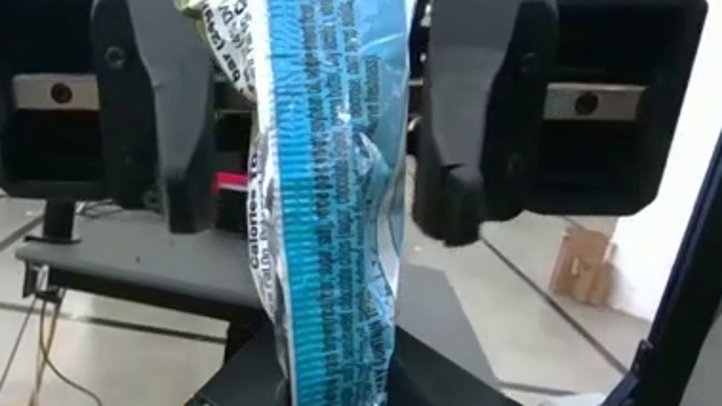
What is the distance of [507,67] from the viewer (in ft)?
0.483

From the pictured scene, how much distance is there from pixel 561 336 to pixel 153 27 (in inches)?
148.98

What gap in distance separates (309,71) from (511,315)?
3.904 meters

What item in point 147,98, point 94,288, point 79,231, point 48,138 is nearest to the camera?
point 147,98

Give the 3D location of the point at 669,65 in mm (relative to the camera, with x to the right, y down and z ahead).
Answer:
(77, -35, 171)

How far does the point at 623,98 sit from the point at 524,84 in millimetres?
35

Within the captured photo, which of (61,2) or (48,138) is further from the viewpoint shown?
(48,138)

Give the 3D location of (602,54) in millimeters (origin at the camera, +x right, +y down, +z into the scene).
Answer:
(63, -39, 176)

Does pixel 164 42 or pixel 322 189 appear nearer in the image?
pixel 322 189

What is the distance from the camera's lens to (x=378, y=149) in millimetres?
85

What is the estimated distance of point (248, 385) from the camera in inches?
2.98

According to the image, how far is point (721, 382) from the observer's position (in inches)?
63.26

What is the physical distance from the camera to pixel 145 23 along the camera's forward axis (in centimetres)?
13.4

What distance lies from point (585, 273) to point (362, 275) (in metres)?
4.522

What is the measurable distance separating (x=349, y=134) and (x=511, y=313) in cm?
389.8

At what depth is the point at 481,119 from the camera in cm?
11.6

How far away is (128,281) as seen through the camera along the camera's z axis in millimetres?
896

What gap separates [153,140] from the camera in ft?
0.501

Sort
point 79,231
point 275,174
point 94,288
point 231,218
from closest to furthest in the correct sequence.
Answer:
point 275,174
point 94,288
point 79,231
point 231,218

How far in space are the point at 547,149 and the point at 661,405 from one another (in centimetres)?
52.2

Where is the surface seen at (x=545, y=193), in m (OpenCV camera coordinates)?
(0.050, -0.002, 0.181)

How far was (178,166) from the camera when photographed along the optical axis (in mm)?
94

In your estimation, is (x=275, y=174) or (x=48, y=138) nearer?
(x=275, y=174)
